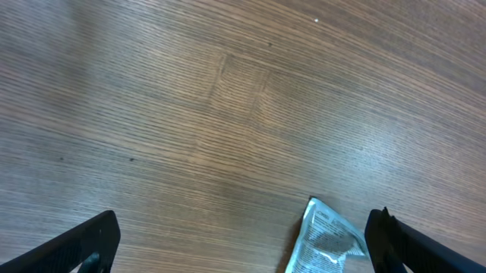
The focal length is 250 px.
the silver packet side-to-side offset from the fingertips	right: 8 centimeters
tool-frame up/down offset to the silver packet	down: 12 centimeters
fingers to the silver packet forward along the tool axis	10 centimeters
